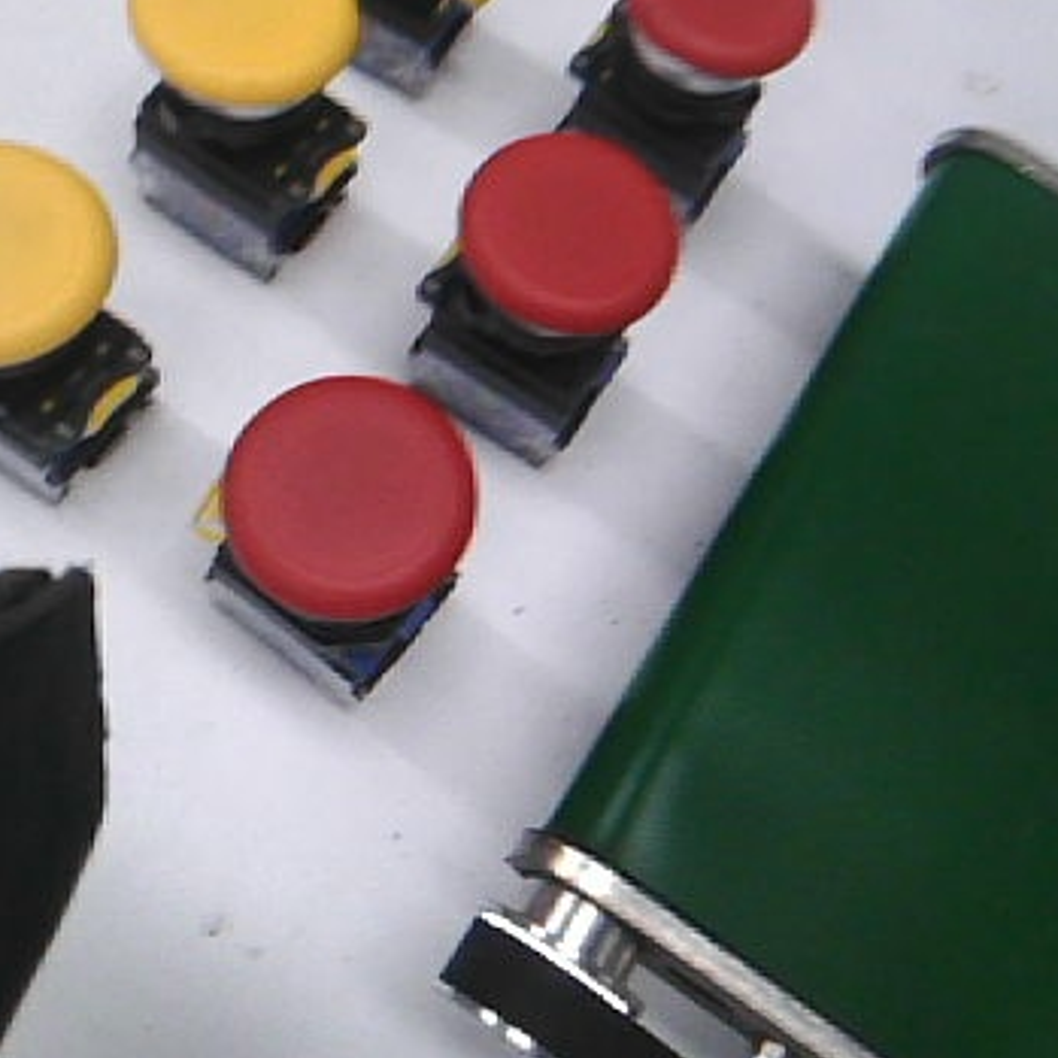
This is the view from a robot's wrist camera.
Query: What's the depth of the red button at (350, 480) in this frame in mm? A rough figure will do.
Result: 221 mm
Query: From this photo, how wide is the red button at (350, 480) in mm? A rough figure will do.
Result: 37 mm
